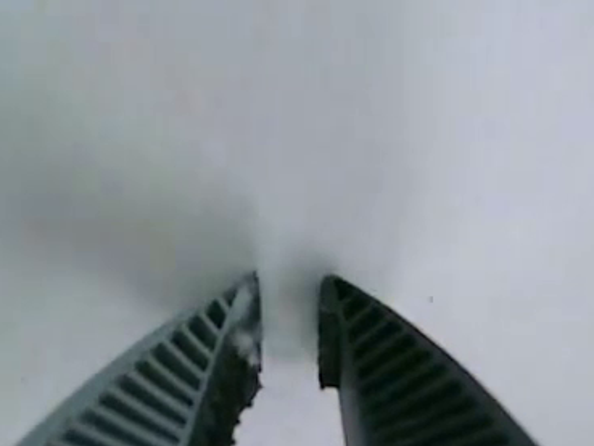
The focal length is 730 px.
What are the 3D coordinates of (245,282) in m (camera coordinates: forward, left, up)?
(0.131, 0.009, -0.011)

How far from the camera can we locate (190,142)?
126 millimetres

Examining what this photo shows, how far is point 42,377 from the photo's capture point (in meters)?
0.14

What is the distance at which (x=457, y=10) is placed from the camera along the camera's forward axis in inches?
4.75

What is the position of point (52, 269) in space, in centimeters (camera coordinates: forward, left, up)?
(13.4, 4.4, -0.8)

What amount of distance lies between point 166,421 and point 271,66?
0.06 meters

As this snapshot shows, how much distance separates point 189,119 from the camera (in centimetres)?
12.4

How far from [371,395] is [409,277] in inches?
1.49

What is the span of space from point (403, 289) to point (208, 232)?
0.126ft

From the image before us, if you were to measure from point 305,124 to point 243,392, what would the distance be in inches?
1.79

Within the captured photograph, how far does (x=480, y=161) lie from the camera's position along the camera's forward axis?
13.1cm

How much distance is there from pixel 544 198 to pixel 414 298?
1.20 inches

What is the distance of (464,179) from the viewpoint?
132 mm

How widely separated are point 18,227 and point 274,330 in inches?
1.99

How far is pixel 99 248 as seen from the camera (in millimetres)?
133

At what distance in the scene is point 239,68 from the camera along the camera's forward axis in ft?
0.40

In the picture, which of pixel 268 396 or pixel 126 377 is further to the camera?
pixel 268 396

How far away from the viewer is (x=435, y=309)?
14.2 cm

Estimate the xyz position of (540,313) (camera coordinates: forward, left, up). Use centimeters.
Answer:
(14.4, -4.7, -1.7)
